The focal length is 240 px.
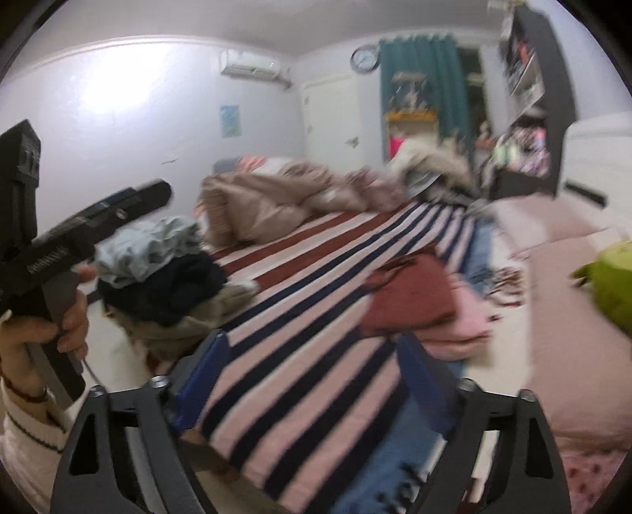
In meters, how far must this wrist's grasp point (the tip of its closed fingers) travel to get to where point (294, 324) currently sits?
0.350

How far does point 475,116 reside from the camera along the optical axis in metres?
2.006

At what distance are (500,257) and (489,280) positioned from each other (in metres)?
0.197

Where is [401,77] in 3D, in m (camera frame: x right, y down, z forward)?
(1.085, -2.292, 2.103)

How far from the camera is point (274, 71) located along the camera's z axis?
2.542m

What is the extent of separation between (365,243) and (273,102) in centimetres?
314.8

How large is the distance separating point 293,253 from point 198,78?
8.765 feet

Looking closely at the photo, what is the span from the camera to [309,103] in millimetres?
3202

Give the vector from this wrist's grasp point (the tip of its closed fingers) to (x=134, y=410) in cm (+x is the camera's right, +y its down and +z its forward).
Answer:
(-5.6, 0.8, -7.8)

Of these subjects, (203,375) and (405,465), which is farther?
(405,465)

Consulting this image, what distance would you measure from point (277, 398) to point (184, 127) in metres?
2.700

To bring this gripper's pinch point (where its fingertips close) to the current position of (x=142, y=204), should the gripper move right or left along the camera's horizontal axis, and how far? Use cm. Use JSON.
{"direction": "left", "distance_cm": 9.4}

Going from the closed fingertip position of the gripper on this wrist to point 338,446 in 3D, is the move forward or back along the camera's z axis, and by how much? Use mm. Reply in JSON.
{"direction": "forward", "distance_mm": 106}

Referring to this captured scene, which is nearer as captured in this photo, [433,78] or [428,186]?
[428,186]

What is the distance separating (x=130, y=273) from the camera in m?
0.311

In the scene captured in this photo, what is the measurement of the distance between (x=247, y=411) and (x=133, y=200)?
303 mm

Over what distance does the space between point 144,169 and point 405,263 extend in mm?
2385

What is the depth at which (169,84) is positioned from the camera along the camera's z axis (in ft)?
5.468

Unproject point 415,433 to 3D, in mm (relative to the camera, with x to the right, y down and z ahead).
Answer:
(133, 210, 235)

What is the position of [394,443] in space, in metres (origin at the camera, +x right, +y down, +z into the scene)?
(0.102, 0.215, 0.230)

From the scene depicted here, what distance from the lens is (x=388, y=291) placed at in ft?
1.636

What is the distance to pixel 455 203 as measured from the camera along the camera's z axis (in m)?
1.663

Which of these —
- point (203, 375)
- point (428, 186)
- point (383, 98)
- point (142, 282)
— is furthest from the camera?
point (383, 98)

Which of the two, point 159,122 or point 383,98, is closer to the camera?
point 159,122

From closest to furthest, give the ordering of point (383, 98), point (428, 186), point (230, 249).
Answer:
point (230, 249)
point (428, 186)
point (383, 98)

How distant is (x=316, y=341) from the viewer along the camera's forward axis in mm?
420

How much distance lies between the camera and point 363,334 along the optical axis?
42.4 centimetres
